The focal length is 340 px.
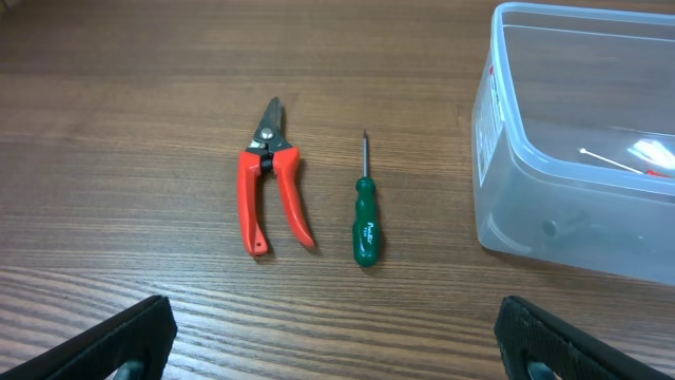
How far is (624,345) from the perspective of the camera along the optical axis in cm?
20.2

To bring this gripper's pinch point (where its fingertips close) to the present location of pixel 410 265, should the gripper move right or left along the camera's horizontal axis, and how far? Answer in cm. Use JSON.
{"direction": "right", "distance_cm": 5.1}

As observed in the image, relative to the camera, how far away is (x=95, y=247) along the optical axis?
245 mm

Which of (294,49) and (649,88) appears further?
(294,49)

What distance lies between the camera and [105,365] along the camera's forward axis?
6.9cm

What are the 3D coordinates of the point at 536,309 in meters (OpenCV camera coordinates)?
(0.048, 0.029, 0.082)

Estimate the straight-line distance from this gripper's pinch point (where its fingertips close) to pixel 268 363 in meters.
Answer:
0.127

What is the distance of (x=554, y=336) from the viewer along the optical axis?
0.071m

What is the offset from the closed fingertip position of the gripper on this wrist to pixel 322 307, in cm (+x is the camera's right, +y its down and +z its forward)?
(-0.9, 4.0, 12.2)

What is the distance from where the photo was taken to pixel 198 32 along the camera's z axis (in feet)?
1.492

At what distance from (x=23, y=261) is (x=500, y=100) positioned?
334mm

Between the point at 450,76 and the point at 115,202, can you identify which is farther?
the point at 450,76

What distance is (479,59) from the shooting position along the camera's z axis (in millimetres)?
407

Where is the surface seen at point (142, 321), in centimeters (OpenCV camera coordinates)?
(-4.7, 3.1, 8.1)

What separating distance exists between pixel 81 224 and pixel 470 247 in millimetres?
291

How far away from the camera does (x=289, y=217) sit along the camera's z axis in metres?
0.243

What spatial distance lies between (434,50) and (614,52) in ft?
0.627

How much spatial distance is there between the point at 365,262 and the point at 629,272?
6.90 inches

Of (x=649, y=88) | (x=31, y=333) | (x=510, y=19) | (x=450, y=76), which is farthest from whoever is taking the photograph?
(x=450, y=76)

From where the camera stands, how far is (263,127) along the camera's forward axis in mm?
309

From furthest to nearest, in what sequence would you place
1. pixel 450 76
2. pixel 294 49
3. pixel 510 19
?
pixel 294 49 → pixel 450 76 → pixel 510 19

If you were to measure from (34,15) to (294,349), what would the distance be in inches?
24.10

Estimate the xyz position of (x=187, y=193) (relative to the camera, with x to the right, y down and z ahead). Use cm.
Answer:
(-12.2, 0.2, 27.6)

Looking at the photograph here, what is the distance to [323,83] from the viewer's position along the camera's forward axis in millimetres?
374

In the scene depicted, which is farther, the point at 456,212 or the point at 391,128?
the point at 391,128

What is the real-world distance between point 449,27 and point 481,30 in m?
0.041

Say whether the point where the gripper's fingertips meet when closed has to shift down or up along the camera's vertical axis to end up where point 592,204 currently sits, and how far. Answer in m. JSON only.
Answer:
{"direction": "up", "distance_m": 0.027}
